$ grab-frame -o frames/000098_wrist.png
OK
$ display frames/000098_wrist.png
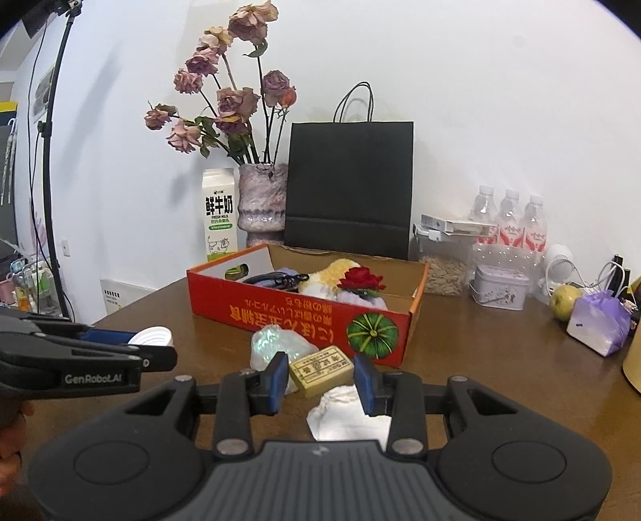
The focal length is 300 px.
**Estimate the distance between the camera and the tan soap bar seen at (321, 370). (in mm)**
About 142 millimeters

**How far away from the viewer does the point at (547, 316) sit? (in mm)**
About 445 millimeters

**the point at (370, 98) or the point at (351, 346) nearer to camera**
The point at (351, 346)

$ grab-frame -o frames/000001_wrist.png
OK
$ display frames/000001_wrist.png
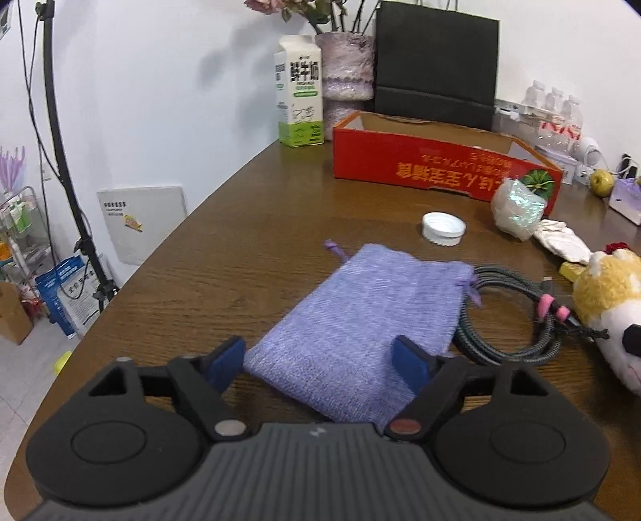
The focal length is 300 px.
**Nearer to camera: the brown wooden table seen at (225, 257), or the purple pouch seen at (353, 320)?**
The purple pouch

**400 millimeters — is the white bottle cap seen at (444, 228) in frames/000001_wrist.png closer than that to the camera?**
Yes

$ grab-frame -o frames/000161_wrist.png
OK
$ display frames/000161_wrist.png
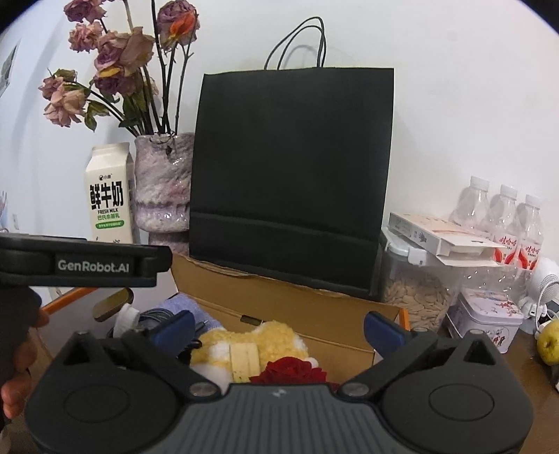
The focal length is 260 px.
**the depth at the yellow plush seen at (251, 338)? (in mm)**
About 194 millimeters

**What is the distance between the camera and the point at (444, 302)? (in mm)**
About 283 millimeters

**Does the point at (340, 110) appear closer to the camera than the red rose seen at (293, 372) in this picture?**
No

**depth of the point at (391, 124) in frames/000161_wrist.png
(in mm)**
About 225 millimeters

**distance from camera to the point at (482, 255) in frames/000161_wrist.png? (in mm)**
About 227 millimeters

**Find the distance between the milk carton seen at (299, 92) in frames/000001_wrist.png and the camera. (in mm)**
About 487 millimeters

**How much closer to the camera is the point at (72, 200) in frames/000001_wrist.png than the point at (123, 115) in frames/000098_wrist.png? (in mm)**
295 millimeters

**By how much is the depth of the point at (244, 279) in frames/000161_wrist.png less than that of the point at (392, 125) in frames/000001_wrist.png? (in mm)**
211 millimeters

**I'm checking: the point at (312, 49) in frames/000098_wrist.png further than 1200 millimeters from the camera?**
No

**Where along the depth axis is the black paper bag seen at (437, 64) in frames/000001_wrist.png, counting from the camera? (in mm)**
About 451 millimeters

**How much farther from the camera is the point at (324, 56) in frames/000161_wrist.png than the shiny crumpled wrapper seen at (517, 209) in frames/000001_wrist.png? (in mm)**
69 millimeters

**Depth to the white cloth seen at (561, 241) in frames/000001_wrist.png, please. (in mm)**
About 238 millimeters

